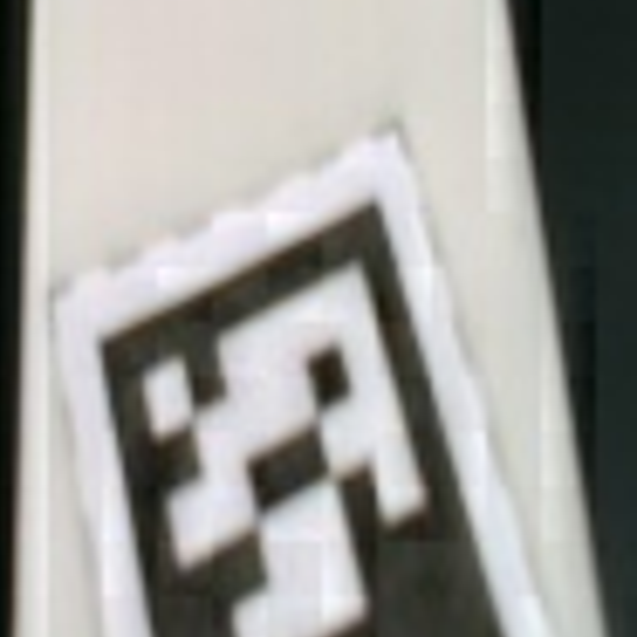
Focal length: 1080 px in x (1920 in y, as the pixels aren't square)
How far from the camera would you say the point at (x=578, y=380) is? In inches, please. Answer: 7.3 inches.
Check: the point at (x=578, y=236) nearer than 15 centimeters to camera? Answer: No.
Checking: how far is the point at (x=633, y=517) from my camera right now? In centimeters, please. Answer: 18.1 centimeters.
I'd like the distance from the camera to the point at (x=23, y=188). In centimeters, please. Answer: 17.1 centimeters.
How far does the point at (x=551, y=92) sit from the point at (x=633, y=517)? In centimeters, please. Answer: 4.7 centimeters.
